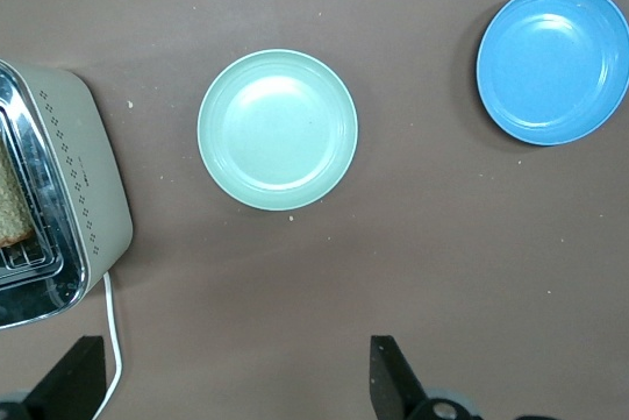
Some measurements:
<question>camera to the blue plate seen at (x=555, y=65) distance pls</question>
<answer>56.9 cm</answer>
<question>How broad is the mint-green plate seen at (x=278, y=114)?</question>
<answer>19.9 cm</answer>
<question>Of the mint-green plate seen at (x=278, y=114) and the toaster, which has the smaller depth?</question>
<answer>The toaster</answer>
